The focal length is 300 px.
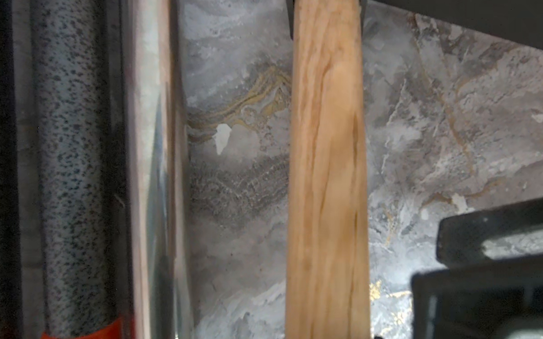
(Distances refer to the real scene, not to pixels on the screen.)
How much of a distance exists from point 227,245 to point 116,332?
0.161 ft

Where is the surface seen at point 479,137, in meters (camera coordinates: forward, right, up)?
(0.132, 0.101, 0.015)

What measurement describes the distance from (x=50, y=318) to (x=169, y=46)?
97 mm

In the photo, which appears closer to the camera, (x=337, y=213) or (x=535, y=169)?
(x=337, y=213)

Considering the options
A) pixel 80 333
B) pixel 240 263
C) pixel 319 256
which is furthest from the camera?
pixel 240 263

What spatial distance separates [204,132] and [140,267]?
0.056m

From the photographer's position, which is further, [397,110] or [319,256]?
[397,110]

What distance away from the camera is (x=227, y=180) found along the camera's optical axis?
0.140 metres

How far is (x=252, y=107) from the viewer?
14.0 cm

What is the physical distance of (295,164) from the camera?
9.2 cm

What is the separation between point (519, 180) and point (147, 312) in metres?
0.171

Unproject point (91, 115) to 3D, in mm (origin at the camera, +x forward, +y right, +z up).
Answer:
(121, -61, 17)

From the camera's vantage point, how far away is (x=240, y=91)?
0.140 metres

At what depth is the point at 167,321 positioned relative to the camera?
117 millimetres

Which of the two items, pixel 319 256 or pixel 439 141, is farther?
pixel 439 141

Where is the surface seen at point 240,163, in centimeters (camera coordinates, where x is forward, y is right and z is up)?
(14.0, -1.2, 0.2)

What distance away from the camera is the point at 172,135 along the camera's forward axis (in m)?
0.119

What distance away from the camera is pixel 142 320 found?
0.116 meters

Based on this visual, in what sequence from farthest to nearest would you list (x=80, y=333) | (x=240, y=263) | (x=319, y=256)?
1. (x=240, y=263)
2. (x=80, y=333)
3. (x=319, y=256)

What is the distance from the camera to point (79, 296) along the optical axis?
118mm

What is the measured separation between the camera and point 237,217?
13.9 cm

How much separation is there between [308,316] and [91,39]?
4.54 inches
